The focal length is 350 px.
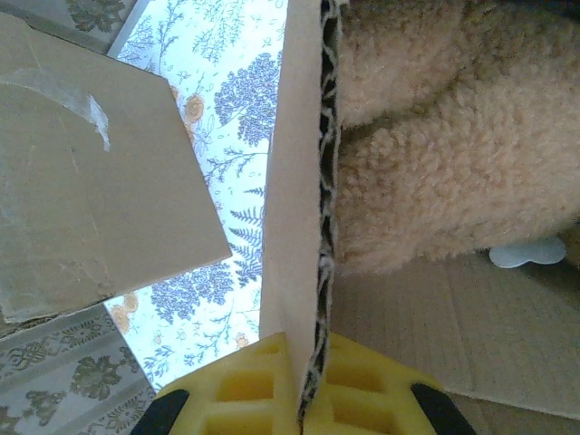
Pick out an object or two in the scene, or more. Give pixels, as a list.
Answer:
- plush toy (453, 136)

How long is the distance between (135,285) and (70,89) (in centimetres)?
17.1

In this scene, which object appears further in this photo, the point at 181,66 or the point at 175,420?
the point at 181,66

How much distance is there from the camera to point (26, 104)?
25.2cm

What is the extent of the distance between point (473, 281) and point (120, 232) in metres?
0.259

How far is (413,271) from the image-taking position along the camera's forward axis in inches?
7.50

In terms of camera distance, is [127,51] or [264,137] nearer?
[264,137]

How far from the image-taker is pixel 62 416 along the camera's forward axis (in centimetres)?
46.6

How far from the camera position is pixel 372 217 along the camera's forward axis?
118 mm

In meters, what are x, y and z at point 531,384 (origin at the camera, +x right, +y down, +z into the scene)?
(0.101, 0.070, 0.147)

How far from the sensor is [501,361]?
0.155 meters

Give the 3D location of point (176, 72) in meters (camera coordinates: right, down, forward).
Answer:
(-0.140, -0.175, 0.421)

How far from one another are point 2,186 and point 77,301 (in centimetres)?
8.6

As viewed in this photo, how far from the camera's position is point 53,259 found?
23.2cm

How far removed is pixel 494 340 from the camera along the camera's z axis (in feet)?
0.536

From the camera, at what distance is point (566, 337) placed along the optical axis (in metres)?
0.168

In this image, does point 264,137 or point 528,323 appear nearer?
point 528,323

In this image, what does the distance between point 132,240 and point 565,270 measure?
1.010 ft
